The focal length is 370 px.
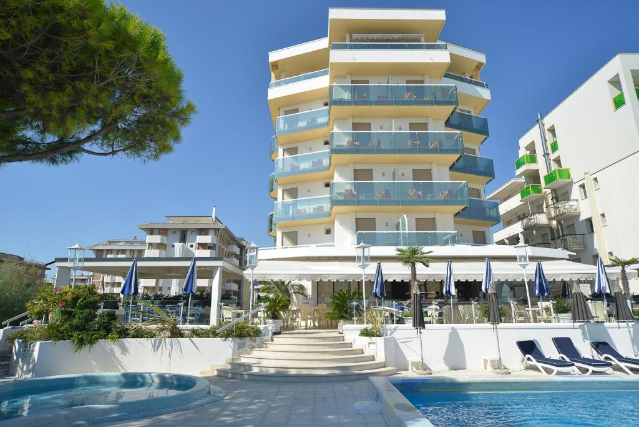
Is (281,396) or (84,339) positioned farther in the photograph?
(84,339)

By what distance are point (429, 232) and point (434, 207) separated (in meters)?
2.07

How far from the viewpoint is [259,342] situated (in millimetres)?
14859

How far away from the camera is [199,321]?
53.4 ft

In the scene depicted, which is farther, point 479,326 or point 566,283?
point 566,283

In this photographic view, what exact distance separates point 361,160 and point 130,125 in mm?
17843

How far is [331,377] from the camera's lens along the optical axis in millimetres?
11883

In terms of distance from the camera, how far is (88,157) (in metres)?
11.5

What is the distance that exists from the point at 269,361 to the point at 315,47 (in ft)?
83.7

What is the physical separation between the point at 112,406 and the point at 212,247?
5797cm

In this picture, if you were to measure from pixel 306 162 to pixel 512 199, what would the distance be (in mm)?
27845

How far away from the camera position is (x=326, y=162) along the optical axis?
2730 centimetres

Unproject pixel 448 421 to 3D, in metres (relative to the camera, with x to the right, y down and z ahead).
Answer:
(2.90, 4.68, 8.36)

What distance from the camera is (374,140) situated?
85.5 ft

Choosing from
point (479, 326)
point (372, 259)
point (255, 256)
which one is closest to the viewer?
point (479, 326)

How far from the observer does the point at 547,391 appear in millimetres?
10633

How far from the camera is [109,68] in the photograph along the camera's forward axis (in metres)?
9.42

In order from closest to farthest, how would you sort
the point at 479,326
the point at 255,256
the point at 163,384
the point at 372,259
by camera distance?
the point at 163,384 → the point at 479,326 → the point at 255,256 → the point at 372,259

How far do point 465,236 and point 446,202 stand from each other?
4972 millimetres

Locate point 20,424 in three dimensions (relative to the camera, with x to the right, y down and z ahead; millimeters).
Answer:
(-5028, 3533, 6238)

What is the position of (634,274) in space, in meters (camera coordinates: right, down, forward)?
(17.16, 3.33, 20.23)

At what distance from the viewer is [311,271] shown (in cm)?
1812

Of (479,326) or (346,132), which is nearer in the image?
(479,326)
